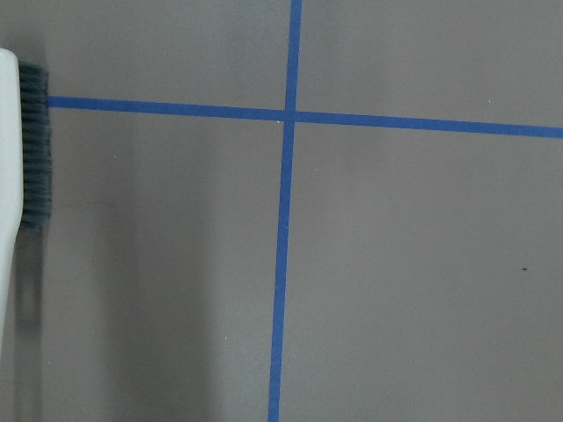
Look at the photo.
In the real scene, pixel [19, 47] and pixel [182, 363] are separated by 0.32 meters, point to point.
The estimated depth of pixel [502, 153] from the camera is 0.38 meters.
The estimated depth of pixel [182, 363] from the camera is 0.37 meters.
